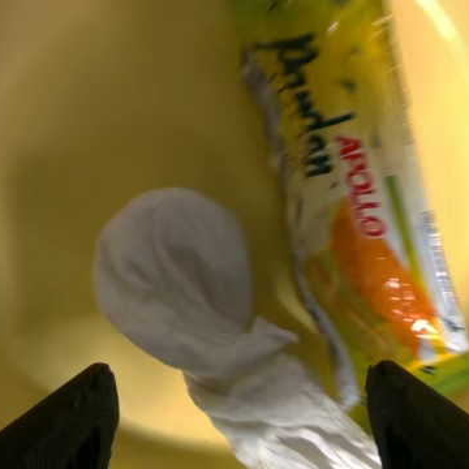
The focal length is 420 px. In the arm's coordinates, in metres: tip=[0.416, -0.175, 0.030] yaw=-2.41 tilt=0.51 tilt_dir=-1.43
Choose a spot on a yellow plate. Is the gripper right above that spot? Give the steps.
Yellow plate: pixel (63, 104)
Spot straight below the gripper: (222, 369)
Offset right in the image: about -0.038 m
Offset up in the image: about 0.067 m
Image right, in the arm's axes = (cos(yaw), sin(yaw)) = (cos(-2.41), sin(-2.41)) = (-0.744, -0.668)
Image up, in the arm's axes = (-sin(yaw), cos(yaw)) = (0.668, -0.744)
Move = offset right * image right + offset up * image up = -0.038 * (-0.744, -0.668) + 0.067 * (0.668, -0.744) = (0.073, -0.024) m
Target = tip + move = (0.416, -0.175) + (0.073, -0.024) = (0.489, -0.199) m
Distance to move = sqrt(0.073^2 + (-0.024)^2) = 0.077 m
Lined up (within 0.02 m)? 0.077 >= 0.02, so no
